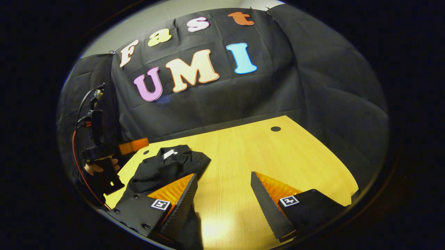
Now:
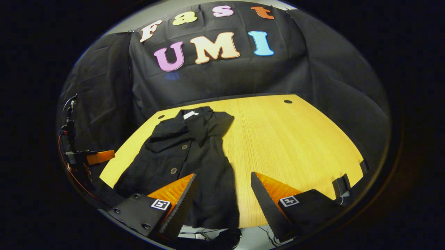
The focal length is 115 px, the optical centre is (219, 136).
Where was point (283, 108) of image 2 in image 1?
[269, 140]
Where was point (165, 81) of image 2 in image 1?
[148, 111]
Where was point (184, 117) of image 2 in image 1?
[164, 157]
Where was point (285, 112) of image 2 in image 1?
[271, 146]
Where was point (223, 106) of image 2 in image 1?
[204, 141]
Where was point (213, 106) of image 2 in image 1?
[194, 141]
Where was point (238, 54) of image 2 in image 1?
[217, 76]
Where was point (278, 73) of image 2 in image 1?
[265, 91]
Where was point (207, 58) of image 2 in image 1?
[184, 85]
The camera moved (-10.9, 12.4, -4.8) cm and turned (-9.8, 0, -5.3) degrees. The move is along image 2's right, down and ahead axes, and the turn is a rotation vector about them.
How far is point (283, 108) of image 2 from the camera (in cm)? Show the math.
Same point in image 1: (269, 140)
Lens distortion: too large to triangulate
Depth ≈ 50.1 cm
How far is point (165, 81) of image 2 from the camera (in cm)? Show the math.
Same point in image 1: (148, 111)
Lens distortion: too large to triangulate
Depth ≈ 83.5 cm
